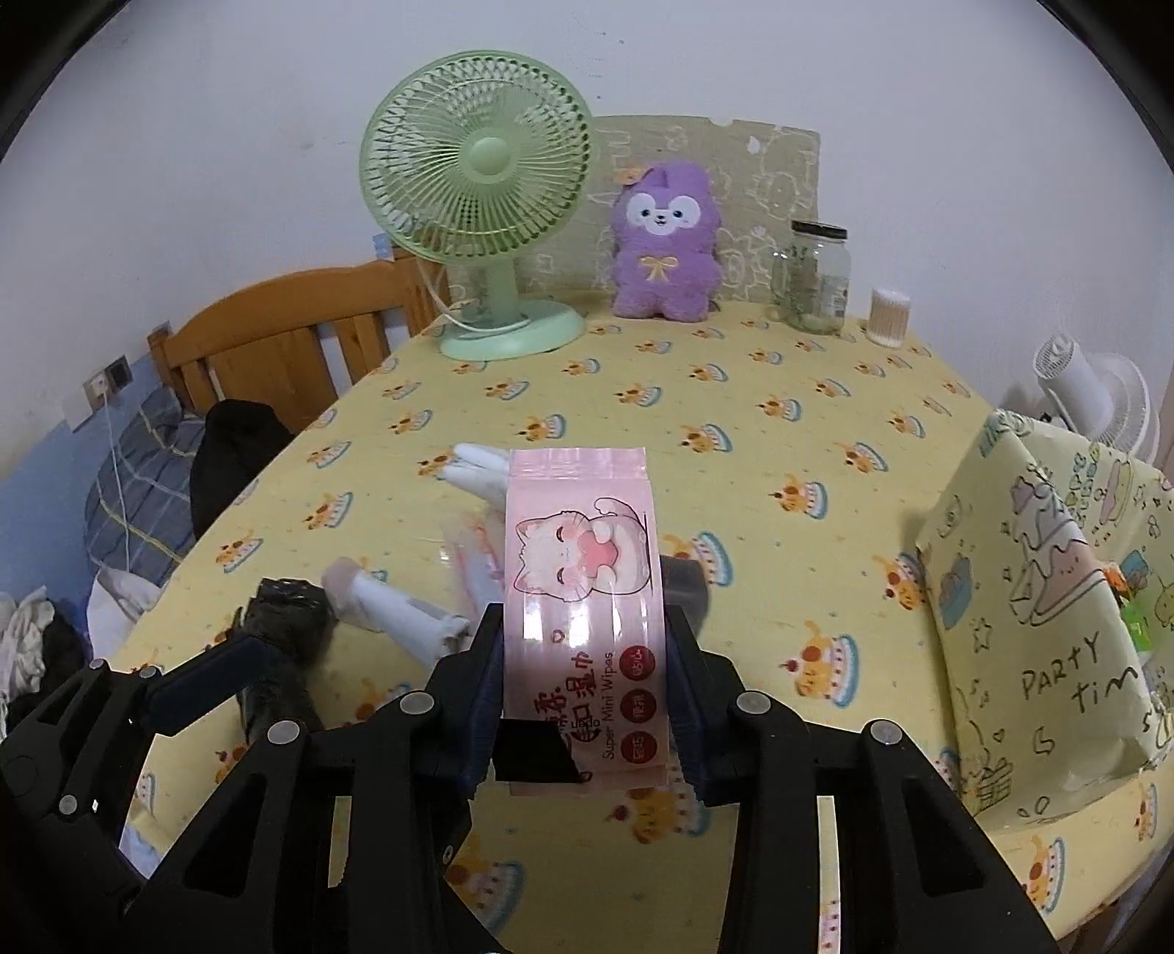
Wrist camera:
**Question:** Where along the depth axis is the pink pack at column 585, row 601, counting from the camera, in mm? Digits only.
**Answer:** 108

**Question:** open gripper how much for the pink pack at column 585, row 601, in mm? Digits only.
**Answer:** 39

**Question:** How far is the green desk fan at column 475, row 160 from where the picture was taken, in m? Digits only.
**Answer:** 0.286

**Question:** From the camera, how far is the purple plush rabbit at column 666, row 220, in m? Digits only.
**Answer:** 0.460

